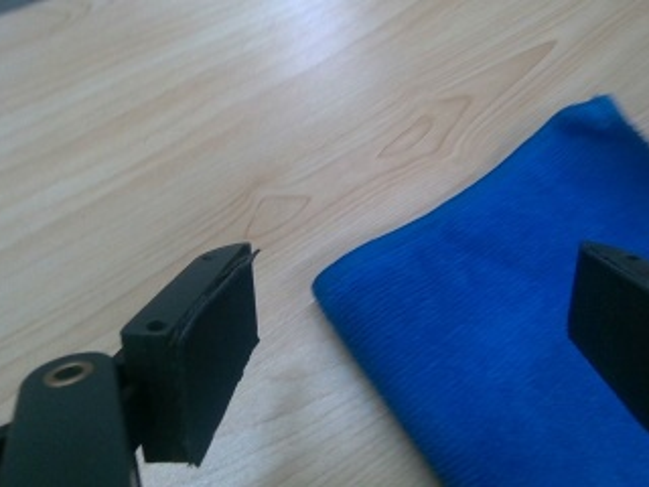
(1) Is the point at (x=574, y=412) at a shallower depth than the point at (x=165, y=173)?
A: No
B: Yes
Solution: B
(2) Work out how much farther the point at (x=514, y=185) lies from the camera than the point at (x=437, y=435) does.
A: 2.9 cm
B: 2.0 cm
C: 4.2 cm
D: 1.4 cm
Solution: C
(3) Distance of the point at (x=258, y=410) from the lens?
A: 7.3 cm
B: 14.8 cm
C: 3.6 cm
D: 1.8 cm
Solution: B
